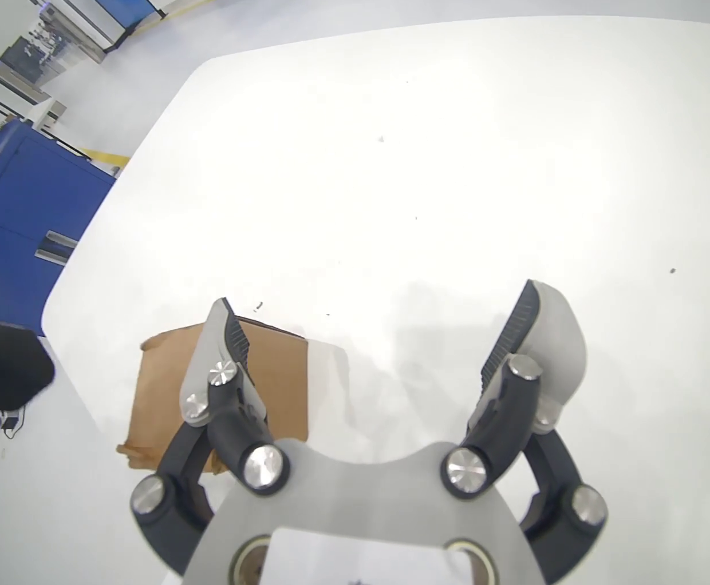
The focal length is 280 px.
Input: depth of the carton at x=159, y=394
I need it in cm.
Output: Looks like 16.6 cm.
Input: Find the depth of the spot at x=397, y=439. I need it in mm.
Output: Maybe 188 mm.
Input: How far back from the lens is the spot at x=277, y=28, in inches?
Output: Somewhere near 80.6 in.
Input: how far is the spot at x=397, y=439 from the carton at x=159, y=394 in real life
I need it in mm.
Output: Around 155 mm, point to point.
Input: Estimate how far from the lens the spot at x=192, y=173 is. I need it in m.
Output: The camera is 0.400 m from the spot at x=192, y=173.
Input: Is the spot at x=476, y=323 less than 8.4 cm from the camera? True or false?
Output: False.
